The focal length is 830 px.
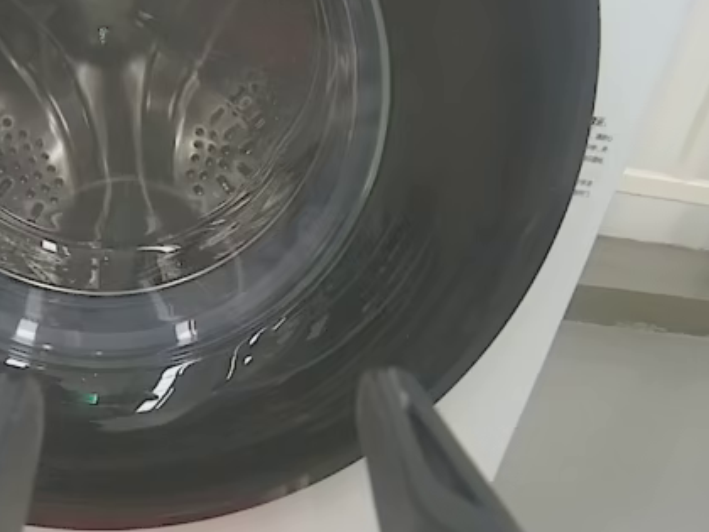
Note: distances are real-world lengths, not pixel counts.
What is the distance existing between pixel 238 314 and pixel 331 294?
0.068m

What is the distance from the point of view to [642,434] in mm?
1283

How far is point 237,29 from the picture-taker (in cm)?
44.9

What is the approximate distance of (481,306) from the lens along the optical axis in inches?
19.04

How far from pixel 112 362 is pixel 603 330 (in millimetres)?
1261

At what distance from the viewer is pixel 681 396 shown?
1.433 meters

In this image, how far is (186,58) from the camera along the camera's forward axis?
45.7cm

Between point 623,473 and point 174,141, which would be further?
point 623,473

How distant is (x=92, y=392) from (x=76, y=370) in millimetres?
18

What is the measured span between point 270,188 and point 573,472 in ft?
2.604

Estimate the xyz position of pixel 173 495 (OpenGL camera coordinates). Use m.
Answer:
(-0.110, -0.143, -0.493)

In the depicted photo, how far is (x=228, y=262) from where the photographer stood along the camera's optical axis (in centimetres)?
51.6

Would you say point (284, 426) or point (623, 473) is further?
point (623, 473)

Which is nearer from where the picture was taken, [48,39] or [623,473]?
[48,39]

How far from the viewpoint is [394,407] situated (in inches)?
3.85

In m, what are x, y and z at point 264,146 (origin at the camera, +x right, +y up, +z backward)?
(-0.052, 0.069, -0.484)

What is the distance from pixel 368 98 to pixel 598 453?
0.891 m

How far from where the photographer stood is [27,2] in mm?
430

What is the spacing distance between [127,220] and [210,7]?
13.8 centimetres

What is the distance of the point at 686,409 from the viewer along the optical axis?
1.392 metres

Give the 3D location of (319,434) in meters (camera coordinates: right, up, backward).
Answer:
(-0.020, -0.103, -0.498)
